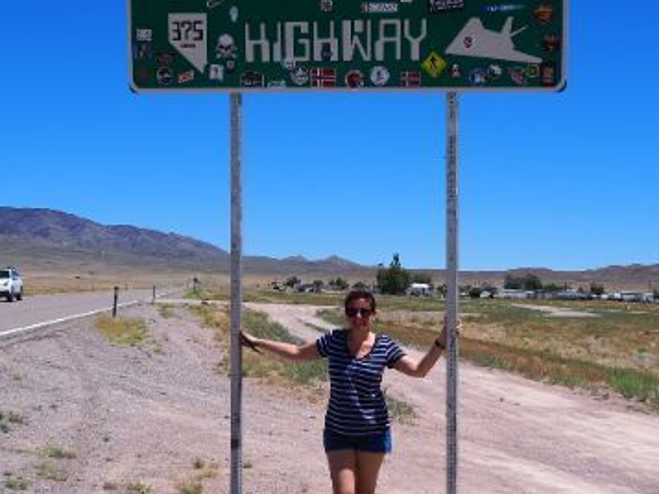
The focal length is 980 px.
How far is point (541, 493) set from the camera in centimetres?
1108

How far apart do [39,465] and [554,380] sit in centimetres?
2420

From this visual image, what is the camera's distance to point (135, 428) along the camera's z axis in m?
11.2

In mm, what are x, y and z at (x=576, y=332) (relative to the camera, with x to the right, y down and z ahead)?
(17815, 6176, 69524)

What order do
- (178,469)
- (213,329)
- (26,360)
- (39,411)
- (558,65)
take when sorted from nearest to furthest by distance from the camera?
(558,65), (178,469), (39,411), (26,360), (213,329)

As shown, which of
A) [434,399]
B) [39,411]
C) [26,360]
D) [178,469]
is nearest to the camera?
[178,469]

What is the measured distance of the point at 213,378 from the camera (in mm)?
20411

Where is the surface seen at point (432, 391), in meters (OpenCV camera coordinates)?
(2.62, 3.65, 24.58)

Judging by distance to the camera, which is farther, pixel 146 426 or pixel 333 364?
pixel 146 426

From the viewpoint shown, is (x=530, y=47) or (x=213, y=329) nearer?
(x=530, y=47)

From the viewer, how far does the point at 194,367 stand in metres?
22.1

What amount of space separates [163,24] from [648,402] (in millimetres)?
21673

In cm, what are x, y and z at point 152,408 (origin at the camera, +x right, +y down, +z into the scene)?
(-237, 217, 1329)

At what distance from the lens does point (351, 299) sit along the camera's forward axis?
556 centimetres

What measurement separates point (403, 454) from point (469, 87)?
333 inches

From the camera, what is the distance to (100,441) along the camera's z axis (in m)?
9.93

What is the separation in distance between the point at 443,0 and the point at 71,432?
6774mm

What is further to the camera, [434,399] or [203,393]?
[434,399]

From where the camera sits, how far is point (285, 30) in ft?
18.4

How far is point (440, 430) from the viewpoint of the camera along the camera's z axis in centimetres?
1708

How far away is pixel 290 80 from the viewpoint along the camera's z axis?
563 cm

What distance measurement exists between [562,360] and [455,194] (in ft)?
121

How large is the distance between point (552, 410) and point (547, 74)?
60.3 ft
